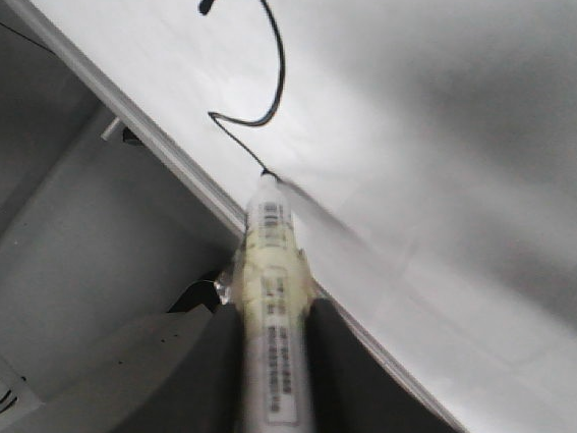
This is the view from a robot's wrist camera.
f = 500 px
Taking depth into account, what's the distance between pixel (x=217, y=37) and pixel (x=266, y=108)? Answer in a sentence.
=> I'd say 2.6 centimeters.
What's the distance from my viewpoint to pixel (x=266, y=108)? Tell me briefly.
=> Somewhere near 15.7 centimeters.
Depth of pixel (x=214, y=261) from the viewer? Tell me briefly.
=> 118.1 centimeters or so.
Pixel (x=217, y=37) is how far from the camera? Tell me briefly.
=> Depth: 15.3 centimeters.
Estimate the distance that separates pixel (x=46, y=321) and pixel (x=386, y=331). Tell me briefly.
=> Just about 135.3 centimeters.
